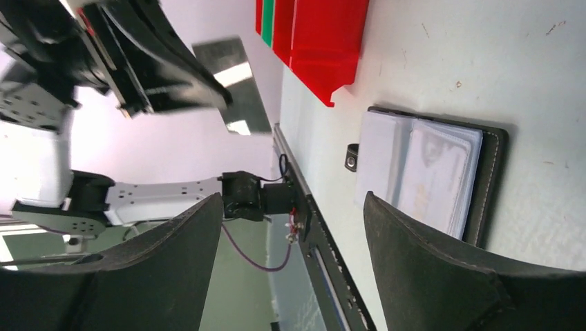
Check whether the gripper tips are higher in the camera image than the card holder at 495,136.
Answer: no
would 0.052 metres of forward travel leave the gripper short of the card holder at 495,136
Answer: no
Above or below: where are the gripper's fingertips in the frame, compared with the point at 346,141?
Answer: below
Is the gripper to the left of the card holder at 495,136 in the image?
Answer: yes
